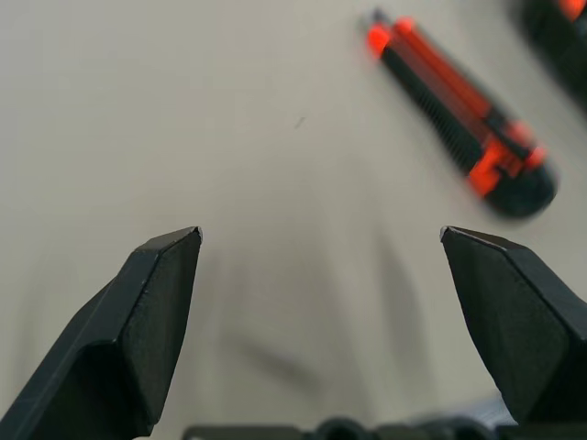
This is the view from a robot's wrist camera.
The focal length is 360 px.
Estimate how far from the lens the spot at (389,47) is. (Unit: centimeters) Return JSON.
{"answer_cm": 19.7}
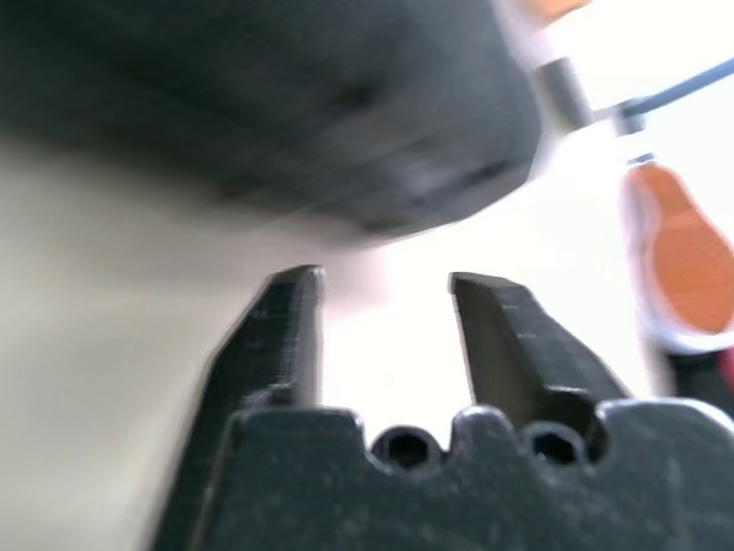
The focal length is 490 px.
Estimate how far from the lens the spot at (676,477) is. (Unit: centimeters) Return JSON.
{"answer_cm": 5.4}
